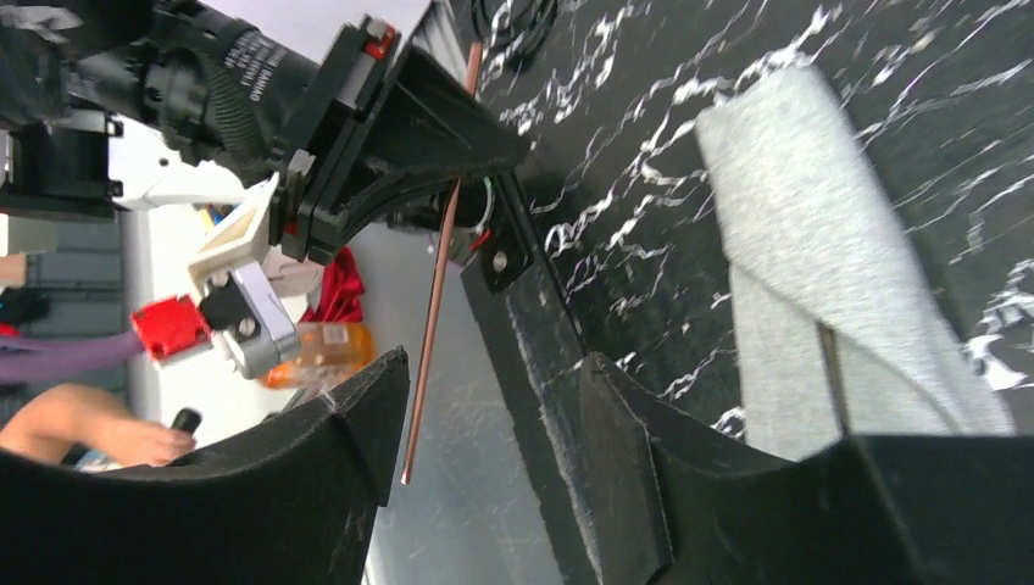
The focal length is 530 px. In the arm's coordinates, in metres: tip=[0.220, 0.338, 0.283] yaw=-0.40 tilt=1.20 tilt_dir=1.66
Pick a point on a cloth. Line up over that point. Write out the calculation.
Cloth: pixel (823, 262)
Spot straight below the gripper: (818, 351)
Offset right in the picture ≈ 0.013 m
Offset up in the picture ≈ 0.050 m
Picture right, in the arm's axes = (cos(yaw), sin(yaw)) = (cos(-0.40), sin(-0.40)) = (0.921, -0.389)
Picture up, in the arm's axes = (-sin(yaw), cos(yaw)) = (0.389, 0.921)
Move = offset right * picture right + offset up * picture up = 0.013 * (0.921, -0.389) + 0.050 * (0.389, 0.921) = (0.031, 0.041) m
Goal = tip + move = (0.220, 0.338) + (0.031, 0.041) = (0.251, 0.379) m
Distance to move = sqrt(0.031^2 + 0.041^2) = 0.051 m
Already lined up (within 0.02 m)? 0.051 >= 0.02, so no
